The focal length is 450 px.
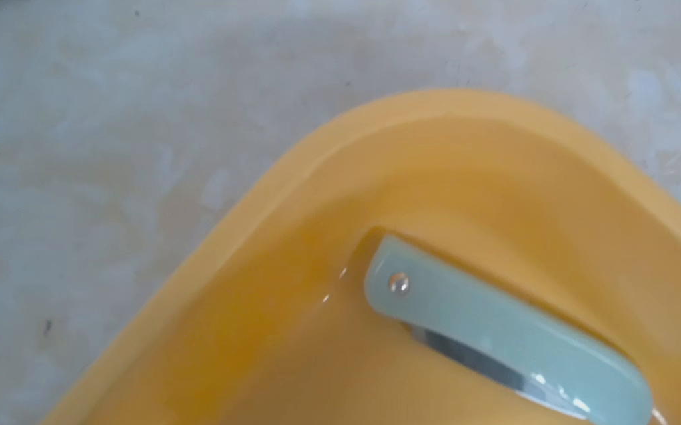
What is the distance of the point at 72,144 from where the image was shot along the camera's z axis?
13.1 cm

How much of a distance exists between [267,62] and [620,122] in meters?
0.104

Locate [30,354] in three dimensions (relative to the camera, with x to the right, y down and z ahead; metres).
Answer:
(-0.080, 0.035, 0.128)

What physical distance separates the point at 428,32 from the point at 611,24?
0.182 feet

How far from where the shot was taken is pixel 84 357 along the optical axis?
0.127m

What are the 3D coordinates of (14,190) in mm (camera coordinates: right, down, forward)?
(-85, -5, 131)

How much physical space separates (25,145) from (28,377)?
5.7 cm

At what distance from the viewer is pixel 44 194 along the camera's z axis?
0.428 ft

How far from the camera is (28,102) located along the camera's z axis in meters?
0.132

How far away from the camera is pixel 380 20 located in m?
0.129

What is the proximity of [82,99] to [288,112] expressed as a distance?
0.180 ft

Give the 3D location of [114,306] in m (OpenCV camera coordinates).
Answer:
(-0.059, 0.023, 0.127)

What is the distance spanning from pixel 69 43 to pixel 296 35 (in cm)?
6.1

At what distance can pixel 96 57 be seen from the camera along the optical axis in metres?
0.132

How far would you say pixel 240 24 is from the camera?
131 mm

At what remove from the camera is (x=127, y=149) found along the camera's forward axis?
0.426ft

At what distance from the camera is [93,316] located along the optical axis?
0.127m

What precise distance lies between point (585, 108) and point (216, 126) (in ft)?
0.347
